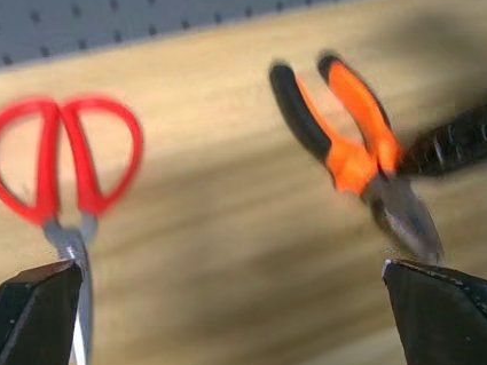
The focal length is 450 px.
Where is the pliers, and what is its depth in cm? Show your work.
Pixel: (362, 168)
Opposite edges: (334, 180), (392, 134)
Span in the image = √((392 − 334)² + (180 − 134)²) = 74 px
True span ≈ 4.3 cm
Distance from the camera = focal length × true span ÷ span in the image = 450 × 4.3 ÷ 74 = 26.1 cm
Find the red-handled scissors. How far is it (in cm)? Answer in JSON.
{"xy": [69, 240], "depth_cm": 22.2}
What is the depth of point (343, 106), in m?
0.281
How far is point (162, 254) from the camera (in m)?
0.226
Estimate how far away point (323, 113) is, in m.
0.277
